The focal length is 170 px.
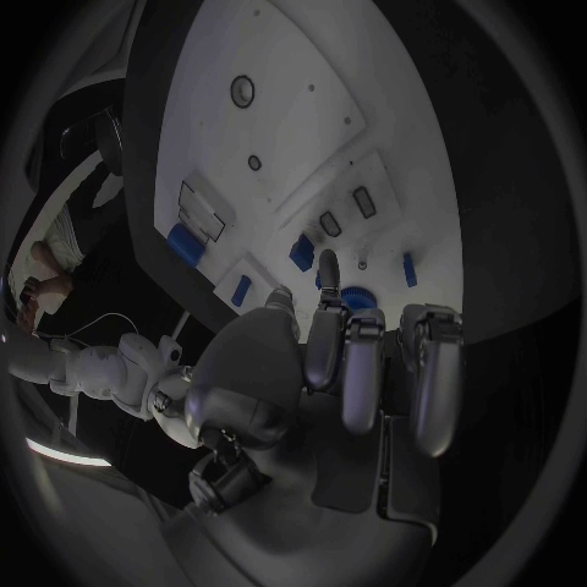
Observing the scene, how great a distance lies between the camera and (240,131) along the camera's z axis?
11.0cm

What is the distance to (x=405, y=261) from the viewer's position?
0.14 m

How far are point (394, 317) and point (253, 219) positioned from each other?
21.6cm

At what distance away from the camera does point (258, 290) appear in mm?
253

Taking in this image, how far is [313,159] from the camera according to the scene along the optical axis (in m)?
0.11

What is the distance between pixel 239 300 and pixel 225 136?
162 millimetres

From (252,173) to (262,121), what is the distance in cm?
4.0

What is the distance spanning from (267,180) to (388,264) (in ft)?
0.46

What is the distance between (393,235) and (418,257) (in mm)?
37

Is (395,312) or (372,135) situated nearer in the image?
(372,135)

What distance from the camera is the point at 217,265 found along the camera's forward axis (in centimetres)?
26.8

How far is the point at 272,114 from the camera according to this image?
9.6 centimetres

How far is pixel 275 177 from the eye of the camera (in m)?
0.13

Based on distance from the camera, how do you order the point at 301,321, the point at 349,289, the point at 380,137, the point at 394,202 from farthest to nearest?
the point at 301,321, the point at 349,289, the point at 394,202, the point at 380,137

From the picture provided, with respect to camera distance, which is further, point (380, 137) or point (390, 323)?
point (390, 323)

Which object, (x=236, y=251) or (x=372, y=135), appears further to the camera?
(x=236, y=251)

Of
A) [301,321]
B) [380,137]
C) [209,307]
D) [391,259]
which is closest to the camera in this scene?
[380,137]

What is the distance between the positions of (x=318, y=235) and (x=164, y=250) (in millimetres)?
362

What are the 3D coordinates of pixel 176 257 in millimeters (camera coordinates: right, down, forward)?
(-266, -66, 310)

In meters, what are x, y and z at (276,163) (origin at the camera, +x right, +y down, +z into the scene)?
(-0.016, -0.088, 0.123)

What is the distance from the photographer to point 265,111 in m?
0.10

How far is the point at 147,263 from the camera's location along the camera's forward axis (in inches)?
15.76

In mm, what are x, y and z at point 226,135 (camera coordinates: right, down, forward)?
(-62, -113, 114)
